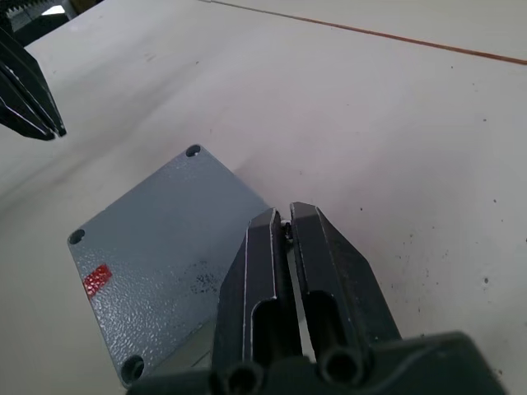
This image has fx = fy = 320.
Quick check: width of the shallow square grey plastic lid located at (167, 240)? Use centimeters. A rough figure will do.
Around 7 centimeters
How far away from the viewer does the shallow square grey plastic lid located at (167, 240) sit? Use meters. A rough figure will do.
Around 0.12 meters
